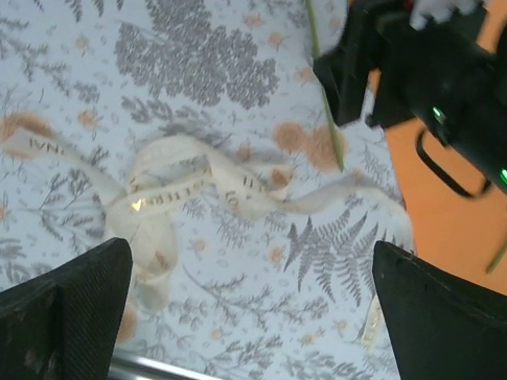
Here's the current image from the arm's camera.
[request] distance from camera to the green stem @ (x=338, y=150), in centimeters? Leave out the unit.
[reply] 43.0
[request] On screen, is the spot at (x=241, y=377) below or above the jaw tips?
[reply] below
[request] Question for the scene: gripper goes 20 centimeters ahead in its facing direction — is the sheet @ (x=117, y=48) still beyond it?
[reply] yes
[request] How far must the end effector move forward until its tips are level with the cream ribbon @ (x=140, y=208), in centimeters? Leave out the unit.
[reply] 14.6
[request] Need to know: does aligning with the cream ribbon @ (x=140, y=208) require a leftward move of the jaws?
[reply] yes
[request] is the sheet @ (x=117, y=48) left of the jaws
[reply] yes
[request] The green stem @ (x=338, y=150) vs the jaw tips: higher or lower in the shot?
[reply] higher
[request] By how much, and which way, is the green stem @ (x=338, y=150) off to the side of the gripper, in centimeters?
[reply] right 9.1
